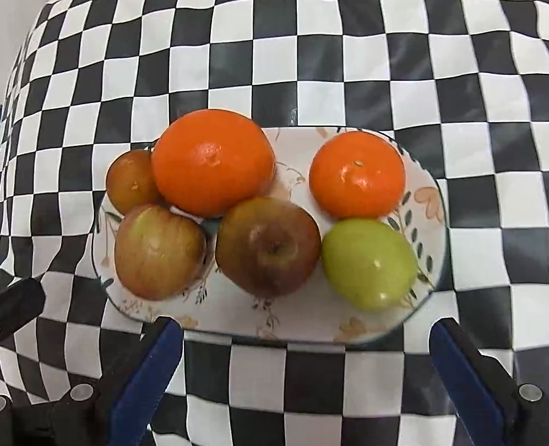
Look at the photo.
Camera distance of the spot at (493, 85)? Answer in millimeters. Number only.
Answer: 210
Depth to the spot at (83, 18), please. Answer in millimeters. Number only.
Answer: 277
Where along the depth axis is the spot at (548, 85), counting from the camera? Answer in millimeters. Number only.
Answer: 189
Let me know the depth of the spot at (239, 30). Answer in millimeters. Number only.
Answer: 261
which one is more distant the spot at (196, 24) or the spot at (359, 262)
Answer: spot at (196, 24)
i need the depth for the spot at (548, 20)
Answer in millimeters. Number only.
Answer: 189
